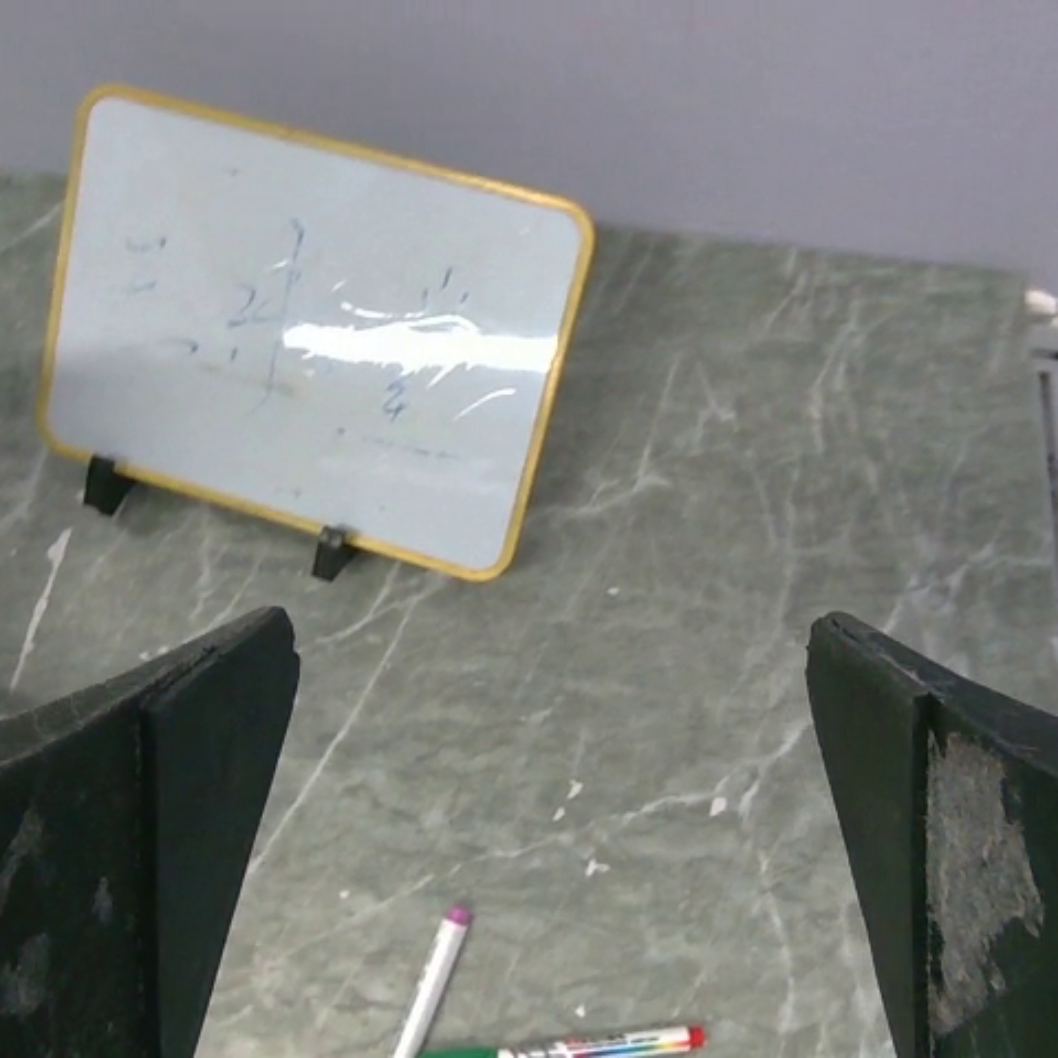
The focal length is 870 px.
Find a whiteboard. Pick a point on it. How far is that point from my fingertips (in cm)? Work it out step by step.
Where the fingertips would meet: at (564, 620), depth ≈ 14.9 cm
Whiteboard: at (309, 331), depth ≈ 48.1 cm
Ahead = object depth - fingertip depth = 48.1 - 14.9 = 33.2 cm
Right of the fingertips ≈ -14.9 cm
Down from the fingertips ≈ -12.3 cm
Total distance = √(ahead² + right² + down²) = √(33.2² + (-14.9)² + (-12.3)²) = 38.4 cm
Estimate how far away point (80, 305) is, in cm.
49.7
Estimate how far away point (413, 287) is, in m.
0.469
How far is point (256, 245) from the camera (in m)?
0.477
